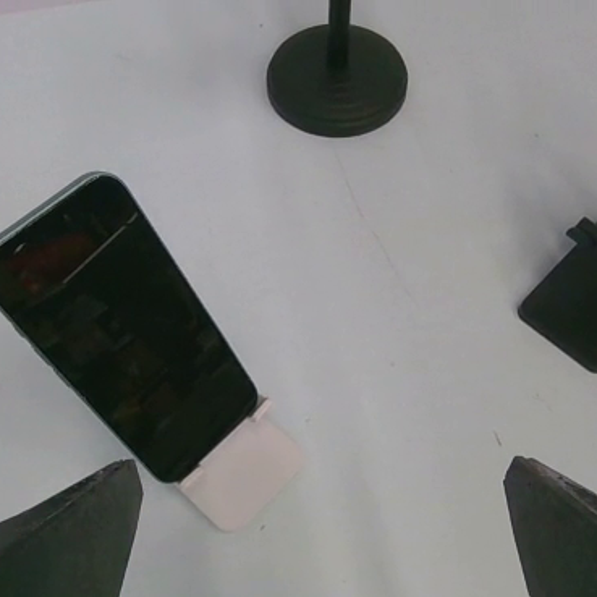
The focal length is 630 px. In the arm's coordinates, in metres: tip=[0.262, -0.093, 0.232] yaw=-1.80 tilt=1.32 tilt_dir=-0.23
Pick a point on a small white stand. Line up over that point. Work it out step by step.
Small white stand: at (241, 471)
Going straight down, the gripper lands at: (328, 593)
Gap right in the image: about -0.051 m
Gap up in the image: about 0.069 m
Image right, in the arm's axes = (cos(yaw), sin(yaw)) = (cos(-1.80), sin(-1.80)) = (-0.227, -0.974)
Image up, in the arm's axes = (-sin(yaw), cos(yaw)) = (0.974, -0.227)
Move = gap right * image right + gap up * image up = -0.051 * (-0.227, -0.974) + 0.069 * (0.974, -0.227) = (0.079, 0.034) m
Target = tip + move = (0.262, -0.093) + (0.079, 0.034) = (0.341, -0.059) m
Distance to move = sqrt(0.079^2 + 0.034^2) = 0.086 m
Already lined up (within 0.02 m)? 0.086 >= 0.02, so no
